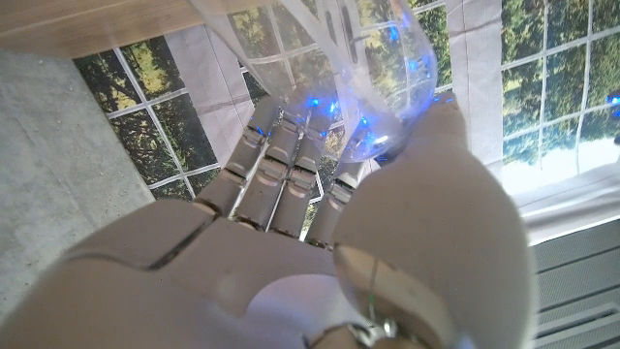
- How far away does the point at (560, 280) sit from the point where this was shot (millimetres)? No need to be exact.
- About 1306 mm.
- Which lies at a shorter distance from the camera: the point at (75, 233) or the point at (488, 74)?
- The point at (75, 233).
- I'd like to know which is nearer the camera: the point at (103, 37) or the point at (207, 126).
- The point at (103, 37).
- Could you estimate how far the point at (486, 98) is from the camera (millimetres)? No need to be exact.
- About 639 mm.
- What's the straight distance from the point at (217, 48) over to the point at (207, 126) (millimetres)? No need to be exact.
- About 184 mm.
